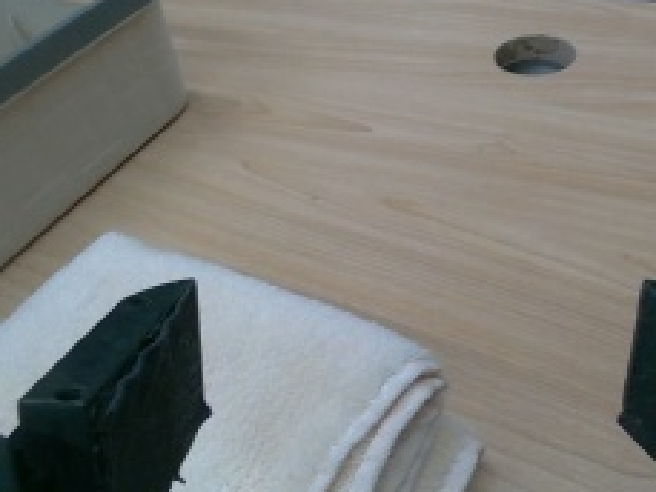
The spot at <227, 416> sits 0.186 metres from the camera.
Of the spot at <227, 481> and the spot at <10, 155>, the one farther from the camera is the spot at <10, 155>.
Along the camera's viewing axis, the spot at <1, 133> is 0.301 metres out.
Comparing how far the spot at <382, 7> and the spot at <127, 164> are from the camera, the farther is the spot at <382, 7>.
